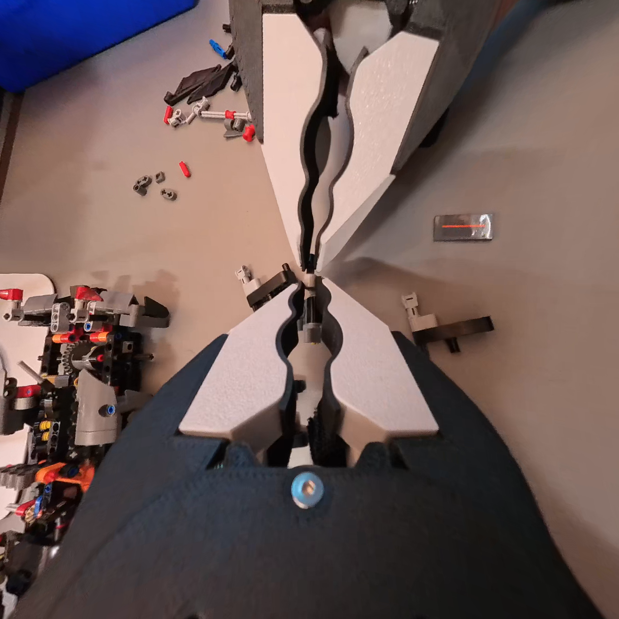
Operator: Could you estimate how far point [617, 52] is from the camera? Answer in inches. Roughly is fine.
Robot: Roughly 6 in.
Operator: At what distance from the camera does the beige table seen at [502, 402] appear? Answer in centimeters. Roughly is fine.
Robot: Roughly 14 cm.
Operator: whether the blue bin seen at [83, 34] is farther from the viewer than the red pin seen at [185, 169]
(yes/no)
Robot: Yes.
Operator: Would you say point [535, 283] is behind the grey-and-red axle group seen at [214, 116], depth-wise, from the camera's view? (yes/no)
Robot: No.
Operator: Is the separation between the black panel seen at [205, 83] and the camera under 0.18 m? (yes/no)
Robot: No.
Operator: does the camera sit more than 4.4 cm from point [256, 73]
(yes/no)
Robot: Yes.
